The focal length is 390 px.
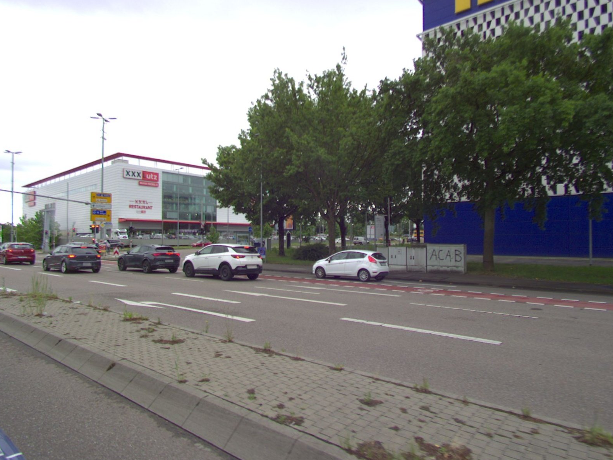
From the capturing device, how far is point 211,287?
548 inches

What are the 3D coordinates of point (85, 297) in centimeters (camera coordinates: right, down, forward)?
(-604, 178, 1028)

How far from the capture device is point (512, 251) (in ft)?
108

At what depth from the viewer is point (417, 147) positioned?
20.7 meters

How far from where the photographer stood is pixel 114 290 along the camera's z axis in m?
12.4

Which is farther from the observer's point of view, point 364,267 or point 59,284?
point 364,267

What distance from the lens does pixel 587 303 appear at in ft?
38.2

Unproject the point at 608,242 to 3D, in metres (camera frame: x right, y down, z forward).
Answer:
(21.98, 0.91, 29.23)

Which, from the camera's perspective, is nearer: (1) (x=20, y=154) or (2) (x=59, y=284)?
(2) (x=59, y=284)

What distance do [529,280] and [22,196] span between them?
1502 inches

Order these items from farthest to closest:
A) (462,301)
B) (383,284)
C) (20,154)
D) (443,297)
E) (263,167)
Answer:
(20,154), (263,167), (383,284), (443,297), (462,301)

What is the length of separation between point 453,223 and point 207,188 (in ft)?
76.4

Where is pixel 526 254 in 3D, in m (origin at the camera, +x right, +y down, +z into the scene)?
(17.87, 1.95, 32.42)

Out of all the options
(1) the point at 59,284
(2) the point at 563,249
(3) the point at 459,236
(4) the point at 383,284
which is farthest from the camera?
(3) the point at 459,236

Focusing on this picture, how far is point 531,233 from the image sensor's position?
106ft

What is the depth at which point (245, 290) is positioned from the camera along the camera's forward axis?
13179mm

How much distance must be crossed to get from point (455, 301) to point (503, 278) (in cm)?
965

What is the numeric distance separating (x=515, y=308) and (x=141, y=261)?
687 inches

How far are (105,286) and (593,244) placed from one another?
3282 cm

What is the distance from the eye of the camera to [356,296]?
1216cm

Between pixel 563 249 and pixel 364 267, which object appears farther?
pixel 563 249

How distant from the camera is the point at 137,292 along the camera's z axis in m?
11.9

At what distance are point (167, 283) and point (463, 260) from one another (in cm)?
1519
